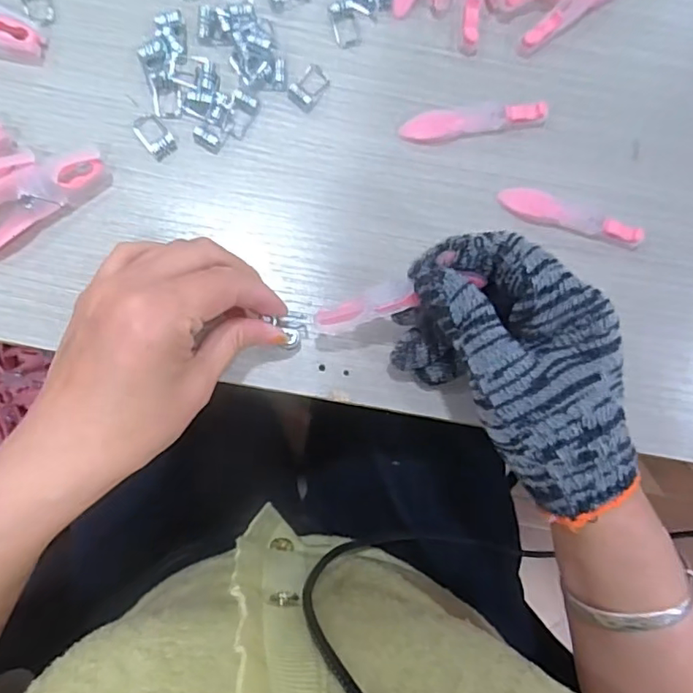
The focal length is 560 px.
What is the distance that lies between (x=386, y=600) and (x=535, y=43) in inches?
12.12

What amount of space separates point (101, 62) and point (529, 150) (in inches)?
9.27

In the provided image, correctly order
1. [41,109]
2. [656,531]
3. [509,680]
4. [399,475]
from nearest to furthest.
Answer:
[509,680], [656,531], [41,109], [399,475]

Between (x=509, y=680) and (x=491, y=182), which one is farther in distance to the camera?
(x=491, y=182)

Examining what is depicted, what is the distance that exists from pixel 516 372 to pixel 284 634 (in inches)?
5.95

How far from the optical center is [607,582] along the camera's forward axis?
0.258m

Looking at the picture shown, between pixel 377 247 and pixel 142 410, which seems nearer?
pixel 142 410

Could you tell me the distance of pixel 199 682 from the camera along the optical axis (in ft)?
0.662

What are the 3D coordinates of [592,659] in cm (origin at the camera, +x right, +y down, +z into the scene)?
(13.0, 16.6, 29.5)

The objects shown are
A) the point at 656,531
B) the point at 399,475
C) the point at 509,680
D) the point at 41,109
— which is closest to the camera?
the point at 509,680

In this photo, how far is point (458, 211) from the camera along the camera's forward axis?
0.316 meters

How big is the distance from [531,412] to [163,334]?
0.499 ft

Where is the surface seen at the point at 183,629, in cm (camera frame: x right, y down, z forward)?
(-7.2, 12.5, 23.2)

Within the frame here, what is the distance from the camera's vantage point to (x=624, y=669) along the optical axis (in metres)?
0.281

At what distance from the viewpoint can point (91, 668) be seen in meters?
0.209

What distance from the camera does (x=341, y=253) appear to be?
1.007 feet

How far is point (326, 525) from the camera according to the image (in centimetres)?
47.2

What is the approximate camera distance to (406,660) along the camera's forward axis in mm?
222

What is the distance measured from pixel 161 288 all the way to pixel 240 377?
0.285 ft

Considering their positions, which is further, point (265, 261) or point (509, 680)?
point (265, 261)

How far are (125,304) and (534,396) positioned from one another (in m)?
0.167

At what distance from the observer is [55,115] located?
11.81 inches

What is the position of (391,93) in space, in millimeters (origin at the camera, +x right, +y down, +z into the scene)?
(23, -136, 318)
